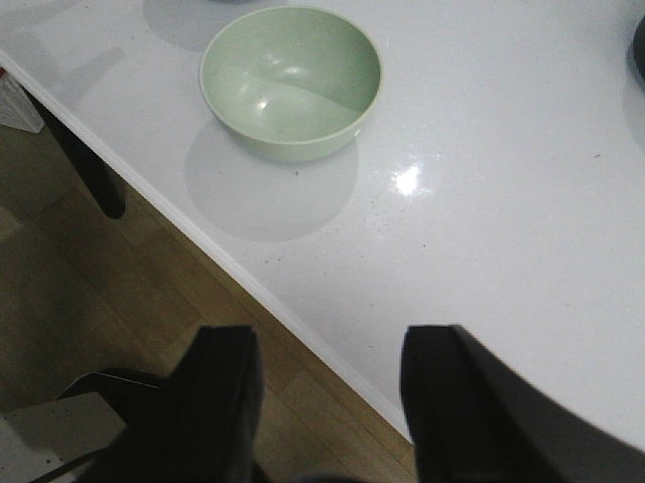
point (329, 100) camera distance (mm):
420
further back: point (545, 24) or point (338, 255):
point (545, 24)
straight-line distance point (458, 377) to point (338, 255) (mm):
266
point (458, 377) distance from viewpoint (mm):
92
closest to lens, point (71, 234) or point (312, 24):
point (312, 24)
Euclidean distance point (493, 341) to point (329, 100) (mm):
231
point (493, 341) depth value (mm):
333
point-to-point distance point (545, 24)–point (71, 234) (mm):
1132
